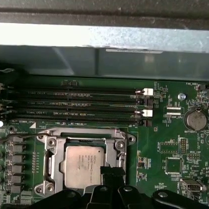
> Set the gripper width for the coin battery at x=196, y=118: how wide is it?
Looks like 2.3 cm.
